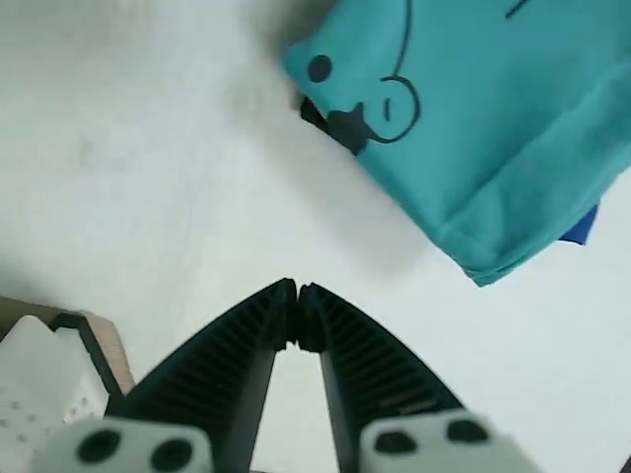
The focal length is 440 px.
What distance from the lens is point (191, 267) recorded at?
25.2 cm

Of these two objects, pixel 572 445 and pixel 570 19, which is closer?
pixel 570 19

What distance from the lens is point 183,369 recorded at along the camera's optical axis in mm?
96

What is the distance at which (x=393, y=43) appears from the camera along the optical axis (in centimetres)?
18.4

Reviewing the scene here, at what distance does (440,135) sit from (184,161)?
0.130 meters

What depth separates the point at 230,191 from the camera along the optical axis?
0.244 meters

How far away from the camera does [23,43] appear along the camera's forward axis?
20.5 centimetres

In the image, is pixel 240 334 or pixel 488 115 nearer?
pixel 240 334

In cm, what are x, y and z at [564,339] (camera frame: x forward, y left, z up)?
(32.5, -17.4, -7.5)

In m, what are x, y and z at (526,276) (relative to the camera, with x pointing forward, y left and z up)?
(0.301, -0.136, -0.027)

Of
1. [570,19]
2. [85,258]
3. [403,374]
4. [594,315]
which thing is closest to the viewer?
[403,374]

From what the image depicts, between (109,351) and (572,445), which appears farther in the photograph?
(572,445)

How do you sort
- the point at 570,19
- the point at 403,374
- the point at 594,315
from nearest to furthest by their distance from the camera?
the point at 403,374 < the point at 570,19 < the point at 594,315

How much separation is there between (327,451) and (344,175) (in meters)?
0.194

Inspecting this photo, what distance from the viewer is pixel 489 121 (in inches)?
7.79

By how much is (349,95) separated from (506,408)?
26.7cm

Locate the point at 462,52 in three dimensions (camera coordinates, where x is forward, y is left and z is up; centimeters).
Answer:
(18.8, -5.8, 7.8)

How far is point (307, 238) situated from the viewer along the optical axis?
0.261 metres

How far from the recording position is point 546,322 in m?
0.317

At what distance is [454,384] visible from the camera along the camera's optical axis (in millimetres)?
317

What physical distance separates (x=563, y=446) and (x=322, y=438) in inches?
8.01

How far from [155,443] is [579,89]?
0.206m

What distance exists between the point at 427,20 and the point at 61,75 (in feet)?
0.558
